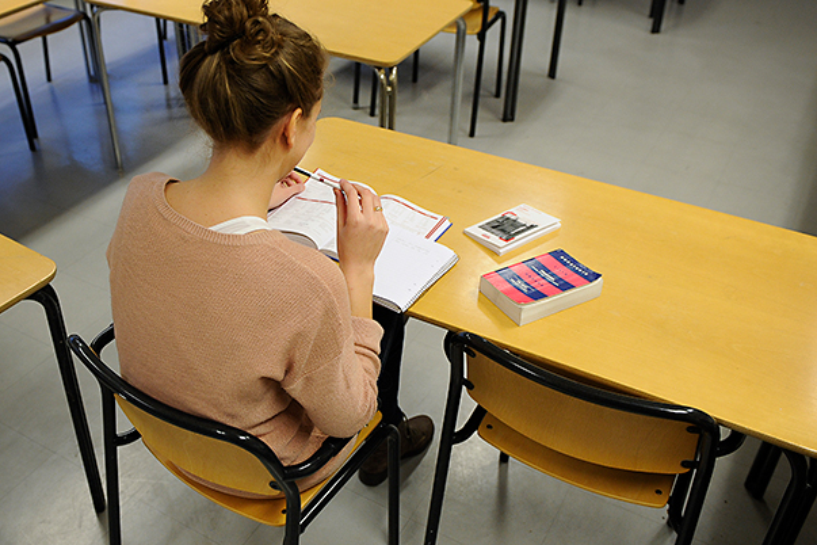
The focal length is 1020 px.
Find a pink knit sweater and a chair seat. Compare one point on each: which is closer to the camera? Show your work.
Pink knit sweater: pixel (237, 326), depth ≈ 137.5 cm
Chair seat: pixel (262, 505), depth ≈ 163.5 cm
Depths: 137.5 < 163.5
Closer to the camera: pink knit sweater
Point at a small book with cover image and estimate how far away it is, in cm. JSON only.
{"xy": [541, 286], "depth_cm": 170.8}
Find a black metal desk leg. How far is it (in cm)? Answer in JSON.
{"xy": [71, 391], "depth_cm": 189.9}
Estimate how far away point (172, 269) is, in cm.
139.9
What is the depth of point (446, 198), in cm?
200.1
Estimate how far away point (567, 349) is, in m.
1.627
